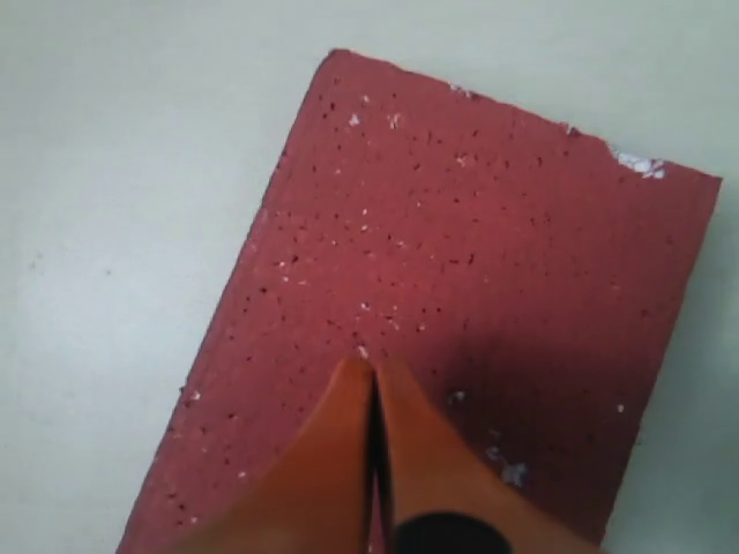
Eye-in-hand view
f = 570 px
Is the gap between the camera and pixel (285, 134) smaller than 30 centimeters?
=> yes
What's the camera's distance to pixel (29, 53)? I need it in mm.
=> 224 millimeters
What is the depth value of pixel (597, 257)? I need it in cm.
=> 16.5 centimeters
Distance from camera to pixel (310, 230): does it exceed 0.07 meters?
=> yes
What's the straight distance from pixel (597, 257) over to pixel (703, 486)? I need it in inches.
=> 4.2 inches
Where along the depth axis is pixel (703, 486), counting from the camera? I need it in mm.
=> 206 millimeters
